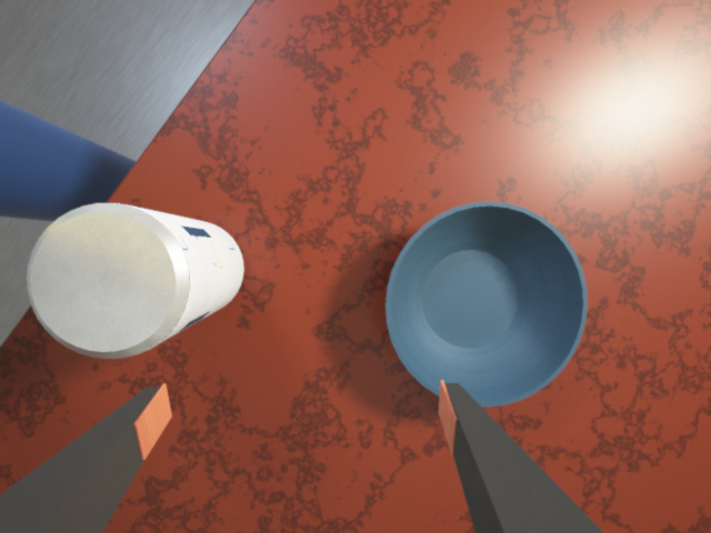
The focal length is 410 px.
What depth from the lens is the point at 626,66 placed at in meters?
0.305

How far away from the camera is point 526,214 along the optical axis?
0.267 meters

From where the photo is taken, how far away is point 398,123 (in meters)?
0.295

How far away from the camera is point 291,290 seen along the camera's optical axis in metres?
0.296

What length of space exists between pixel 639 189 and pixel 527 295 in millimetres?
120

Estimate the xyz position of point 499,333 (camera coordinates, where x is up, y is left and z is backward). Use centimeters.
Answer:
(-5.0, -10.6, -30.3)

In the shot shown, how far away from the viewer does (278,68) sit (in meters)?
0.288

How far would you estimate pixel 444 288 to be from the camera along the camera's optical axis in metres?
0.299

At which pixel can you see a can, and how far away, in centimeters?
(129,278), 16.9 centimeters

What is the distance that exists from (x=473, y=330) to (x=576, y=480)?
145 millimetres

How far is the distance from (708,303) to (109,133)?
1.105 m

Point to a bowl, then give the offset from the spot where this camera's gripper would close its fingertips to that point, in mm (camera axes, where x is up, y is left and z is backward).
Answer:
(487,302), offset (8, -110, -194)

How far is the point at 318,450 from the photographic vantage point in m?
0.302

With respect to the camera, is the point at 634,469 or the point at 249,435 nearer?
the point at 249,435

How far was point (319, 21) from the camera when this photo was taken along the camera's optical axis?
28.8 centimetres

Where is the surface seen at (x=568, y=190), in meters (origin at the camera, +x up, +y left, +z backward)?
(0.057, -0.159, -0.306)

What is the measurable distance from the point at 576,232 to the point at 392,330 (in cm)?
16.3

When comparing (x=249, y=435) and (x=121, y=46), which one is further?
(x=121, y=46)

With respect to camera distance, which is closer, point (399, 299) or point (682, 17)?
point (399, 299)
